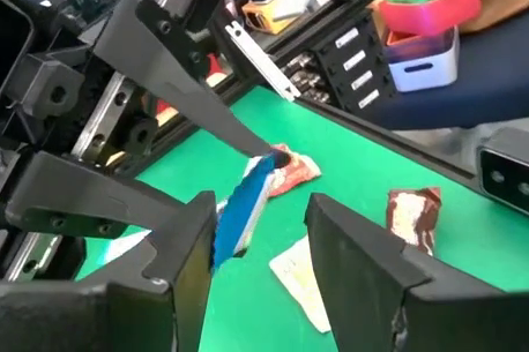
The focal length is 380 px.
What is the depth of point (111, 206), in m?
0.135
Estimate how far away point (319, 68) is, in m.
0.643
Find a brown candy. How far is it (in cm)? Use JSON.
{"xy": [414, 207], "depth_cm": 26.1}
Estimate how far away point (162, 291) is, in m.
0.056
